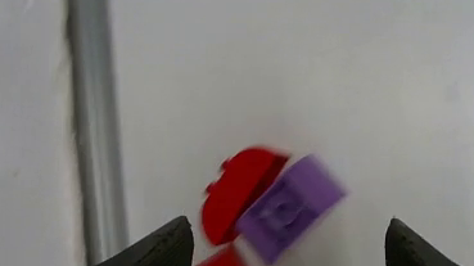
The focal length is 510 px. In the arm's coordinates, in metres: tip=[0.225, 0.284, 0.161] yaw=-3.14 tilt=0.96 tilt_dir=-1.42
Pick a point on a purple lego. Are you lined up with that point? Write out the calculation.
Purple lego: pixel (292, 204)
Spot straight below the gripper: (348, 219)
Error right in the image ≈ -0.028 m
Error up in the image ≈ 0.008 m
Image right, in the arm's axes = (cos(yaw), sin(yaw)) = (cos(-3.14), sin(-3.14)) = (-1.000, -0.002)
Image up, in the arm's axes = (-sin(yaw), cos(yaw)) = (0.002, -1.000)
Move = error right × image right + error up × image up = -0.028 × (-1.000, -0.002) + 0.008 × (0.002, -1.000) = (0.028, -0.008) m
Target = tip + move = (0.225, 0.284) + (0.028, -0.008) = (0.253, 0.276) m
Distance to move = √(0.028² + (-0.008)²) = 0.029 m
Lined up (within 0.02 m)? 0.029 ≥ 0.02, so no
